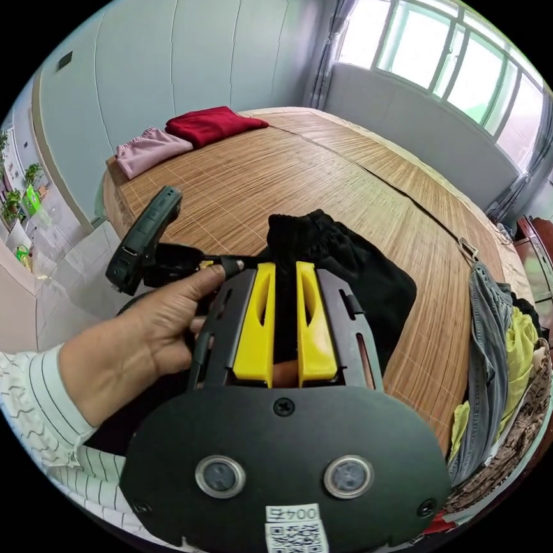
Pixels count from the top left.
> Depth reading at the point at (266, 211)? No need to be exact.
Roughly 0.39 m from the viewpoint.
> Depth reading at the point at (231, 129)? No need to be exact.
Roughly 0.60 m from the viewpoint.
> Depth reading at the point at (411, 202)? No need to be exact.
Roughly 0.52 m from the viewpoint.
